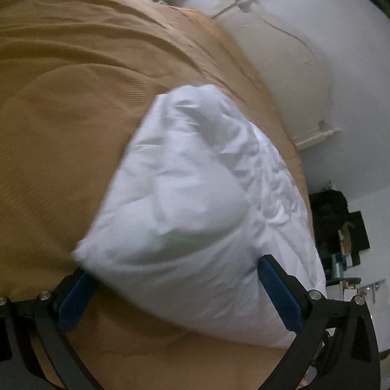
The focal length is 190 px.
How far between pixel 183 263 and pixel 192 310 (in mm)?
39

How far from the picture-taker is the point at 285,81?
47.72 inches

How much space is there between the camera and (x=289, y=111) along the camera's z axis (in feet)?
4.615

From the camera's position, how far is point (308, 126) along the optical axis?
1.469m

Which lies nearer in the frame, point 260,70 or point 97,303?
point 97,303

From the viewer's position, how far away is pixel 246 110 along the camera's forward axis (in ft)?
1.552

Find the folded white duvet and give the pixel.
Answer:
[200, 192]

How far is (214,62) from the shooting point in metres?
0.452

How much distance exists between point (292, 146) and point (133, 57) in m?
1.383

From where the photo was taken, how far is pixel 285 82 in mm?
1215

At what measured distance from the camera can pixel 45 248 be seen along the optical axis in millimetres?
69

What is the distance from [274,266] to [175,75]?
0.830 feet

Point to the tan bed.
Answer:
(35,135)

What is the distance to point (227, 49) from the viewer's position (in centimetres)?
87.7

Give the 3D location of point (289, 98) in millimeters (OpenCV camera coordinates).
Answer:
(848, -859, 1314)

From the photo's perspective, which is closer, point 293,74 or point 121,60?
point 121,60

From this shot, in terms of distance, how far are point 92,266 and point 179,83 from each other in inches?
9.36

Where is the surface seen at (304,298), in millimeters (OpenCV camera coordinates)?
(51, 46, 64)

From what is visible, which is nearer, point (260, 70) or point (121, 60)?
point (121, 60)
